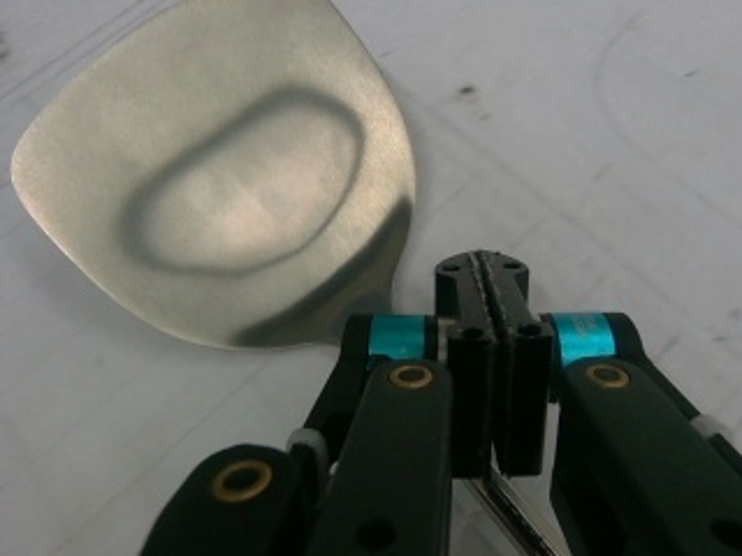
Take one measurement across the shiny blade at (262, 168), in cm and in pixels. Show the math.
Physical size ~ 9.0 cm
Edge pixels: (93, 282), (386, 86)
Size in the image = sqrt((386 - 93)**2 + (282 - 86)**2) = 353 px
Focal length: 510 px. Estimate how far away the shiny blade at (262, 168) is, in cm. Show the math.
Depth = focal length * physical size / size in the image = 510 * 9.0 / 353 = 13.0 cm
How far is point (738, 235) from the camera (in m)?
0.114
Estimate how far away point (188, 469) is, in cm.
10.7
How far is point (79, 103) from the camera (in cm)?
14.5
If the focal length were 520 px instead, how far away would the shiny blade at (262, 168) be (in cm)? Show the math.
Depth = focal length * physical size / size in the image = 520 * 9.0 / 353 = 13.3 cm
